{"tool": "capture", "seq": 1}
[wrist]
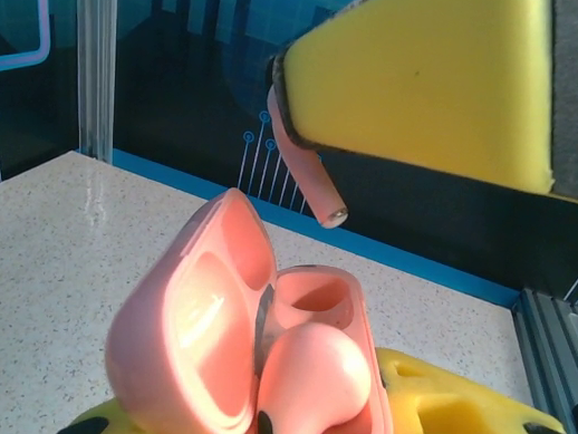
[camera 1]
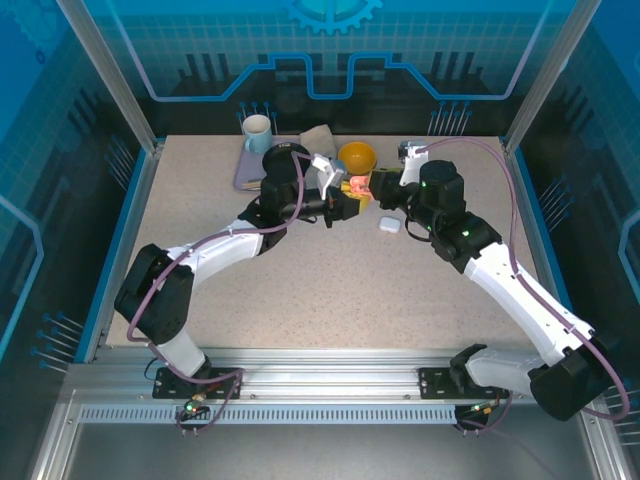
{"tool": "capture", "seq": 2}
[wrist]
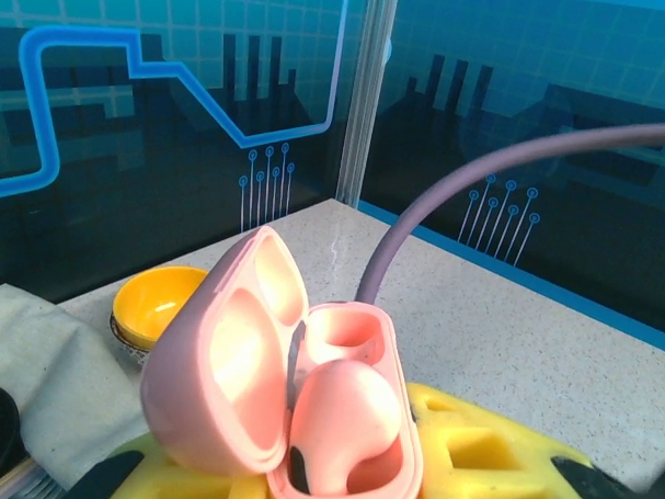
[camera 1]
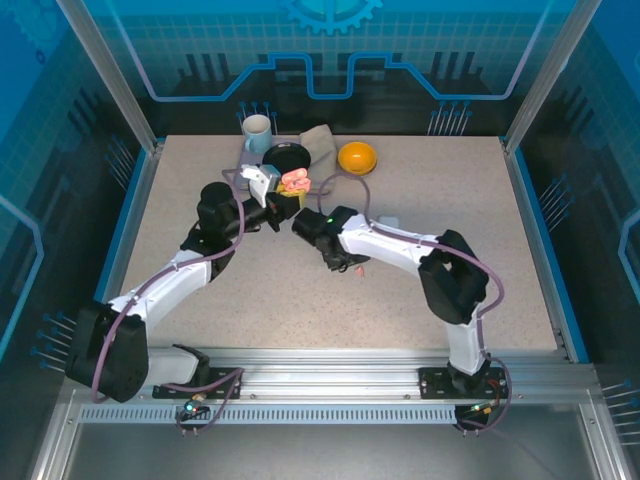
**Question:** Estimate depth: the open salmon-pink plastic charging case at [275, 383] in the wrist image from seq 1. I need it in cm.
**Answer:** 5.8

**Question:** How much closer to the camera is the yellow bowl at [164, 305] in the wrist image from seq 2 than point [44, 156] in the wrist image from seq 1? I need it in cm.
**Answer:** 20.0

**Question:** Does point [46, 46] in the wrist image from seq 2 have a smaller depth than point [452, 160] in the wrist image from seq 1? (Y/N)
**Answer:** N

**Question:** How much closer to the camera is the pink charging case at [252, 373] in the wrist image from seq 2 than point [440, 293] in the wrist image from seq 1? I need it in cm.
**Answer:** 52.7

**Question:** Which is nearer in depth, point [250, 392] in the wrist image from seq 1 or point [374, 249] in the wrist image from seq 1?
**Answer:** point [250, 392] in the wrist image from seq 1

